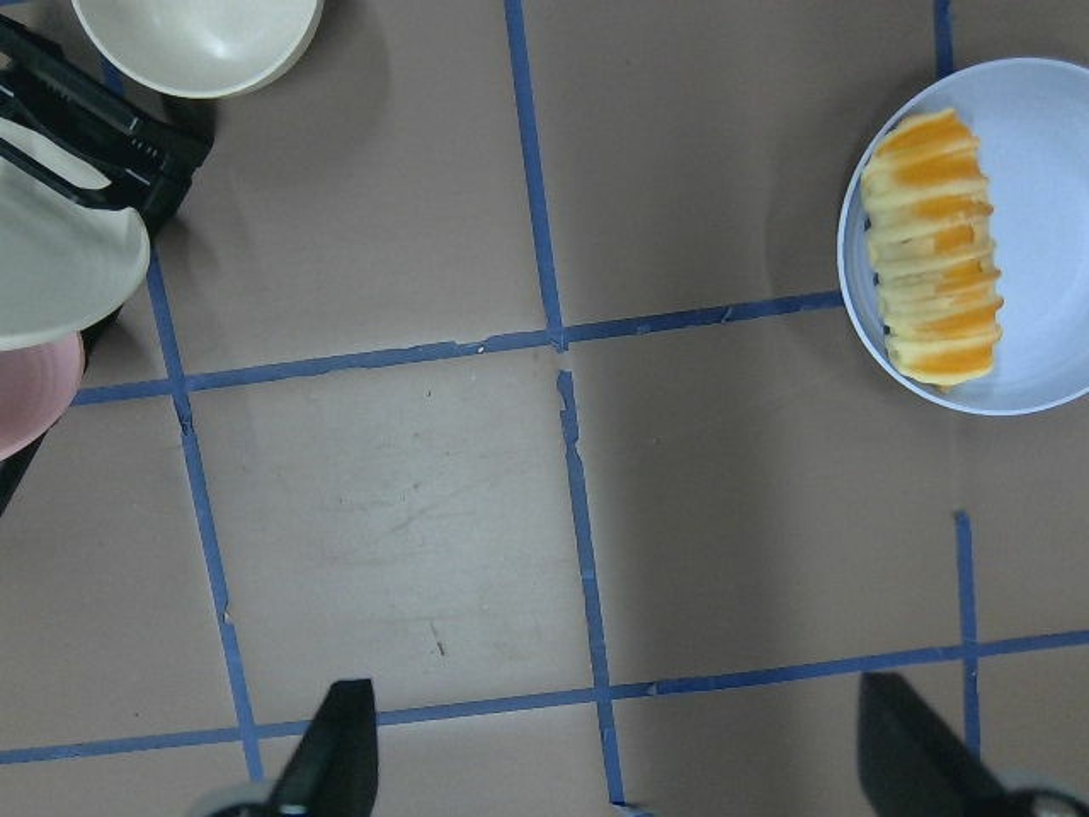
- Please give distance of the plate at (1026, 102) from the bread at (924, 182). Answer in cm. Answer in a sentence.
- The direct distance between the plate at (1026, 102) and the bread at (924, 182) works out to 9.7 centimetres.
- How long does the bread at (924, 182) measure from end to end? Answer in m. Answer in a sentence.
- The longest visible dimension of the bread at (924, 182) is 0.149 metres.
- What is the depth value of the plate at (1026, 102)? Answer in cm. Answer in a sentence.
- The plate at (1026, 102) is at a depth of 45.0 centimetres.
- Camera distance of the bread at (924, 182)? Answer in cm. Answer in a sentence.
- The distance between the lens and the bread at (924, 182) is 41.9 centimetres.
